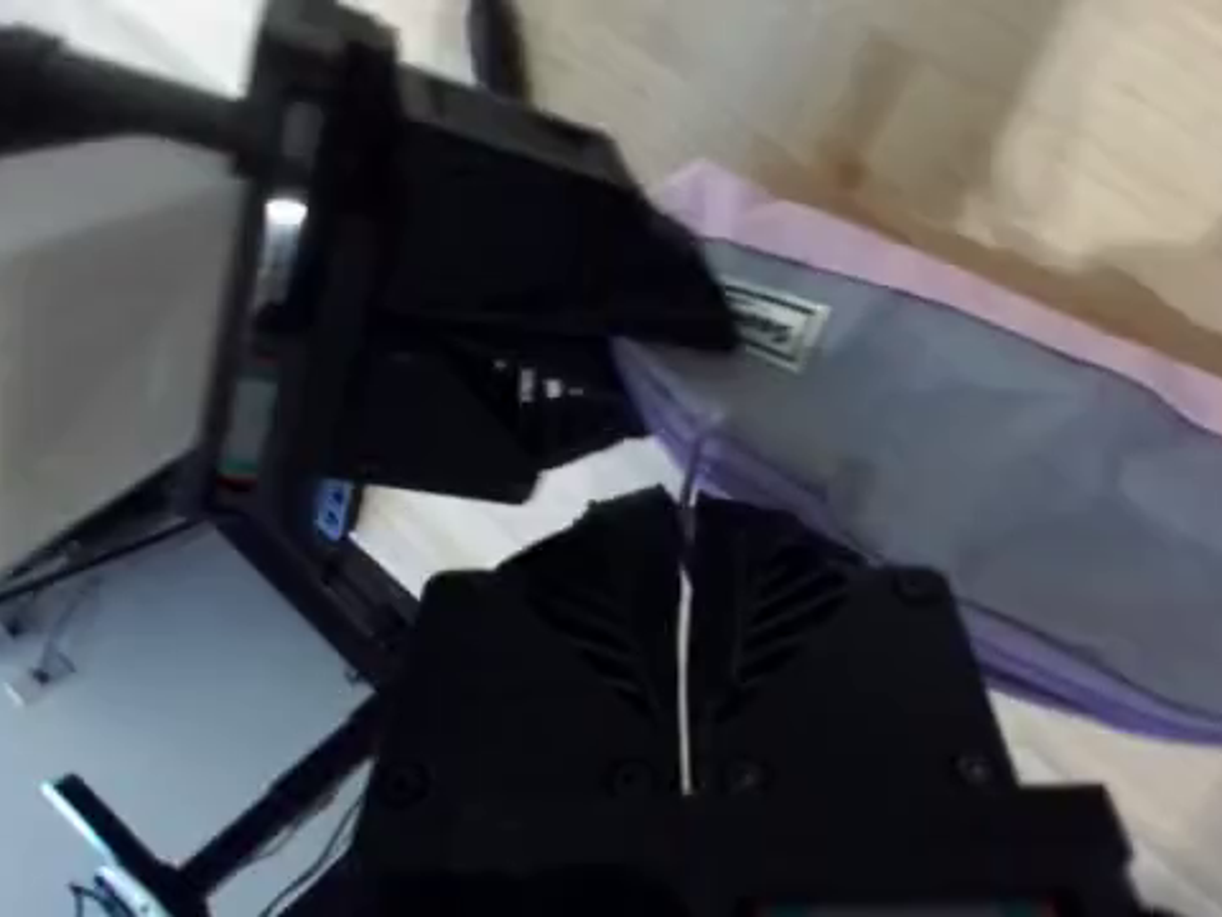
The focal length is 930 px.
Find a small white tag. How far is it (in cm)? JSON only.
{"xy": [780, 322], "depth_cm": 25.0}
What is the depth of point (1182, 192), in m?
0.243
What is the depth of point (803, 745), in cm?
12.0
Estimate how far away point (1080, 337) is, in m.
0.245
